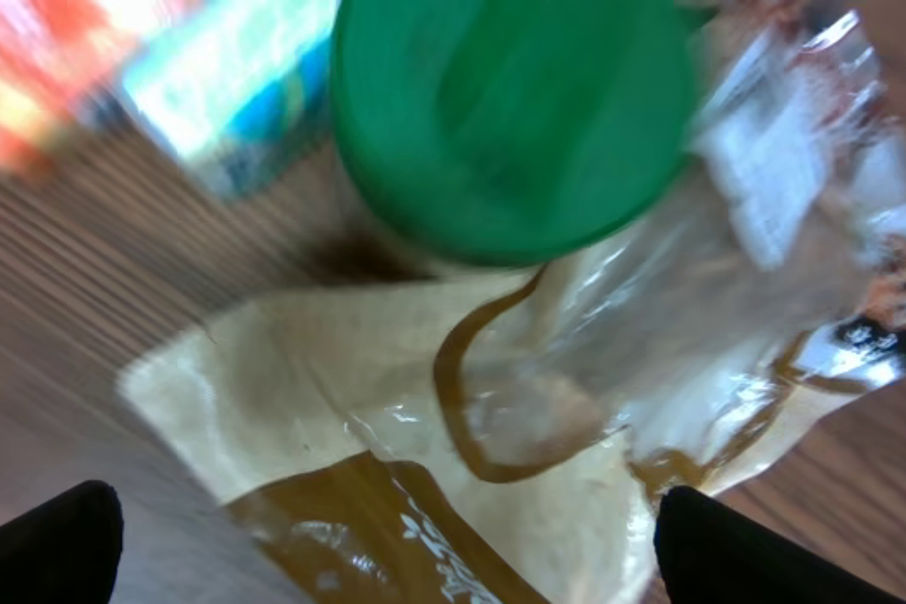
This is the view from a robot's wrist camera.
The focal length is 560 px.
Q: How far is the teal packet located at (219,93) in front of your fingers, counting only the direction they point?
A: 0.059 m
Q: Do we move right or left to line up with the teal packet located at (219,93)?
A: left
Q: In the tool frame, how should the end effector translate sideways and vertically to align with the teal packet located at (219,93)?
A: 0.038 m to the left, then 0.063 m up
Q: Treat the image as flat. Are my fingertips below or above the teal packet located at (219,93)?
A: below
